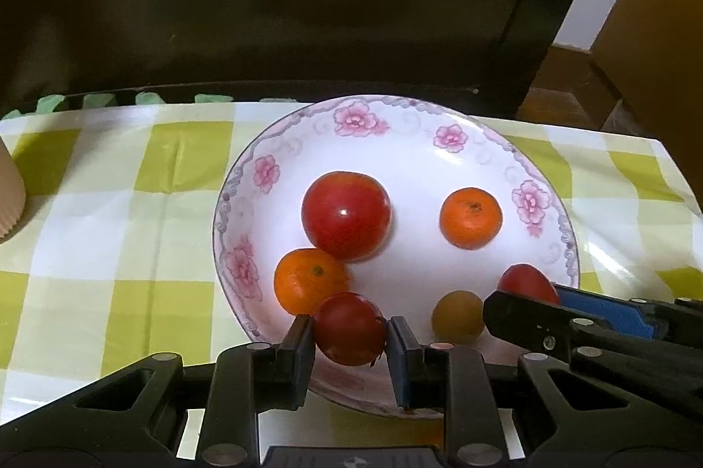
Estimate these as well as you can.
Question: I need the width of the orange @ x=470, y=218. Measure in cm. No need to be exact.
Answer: 3

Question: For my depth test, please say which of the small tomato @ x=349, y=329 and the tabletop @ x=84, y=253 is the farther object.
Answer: tabletop

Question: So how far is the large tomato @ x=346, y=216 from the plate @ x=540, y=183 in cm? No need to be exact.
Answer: 12

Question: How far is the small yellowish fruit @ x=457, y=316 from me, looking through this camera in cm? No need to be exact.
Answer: 19

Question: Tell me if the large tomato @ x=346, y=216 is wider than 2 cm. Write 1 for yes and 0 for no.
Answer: 1

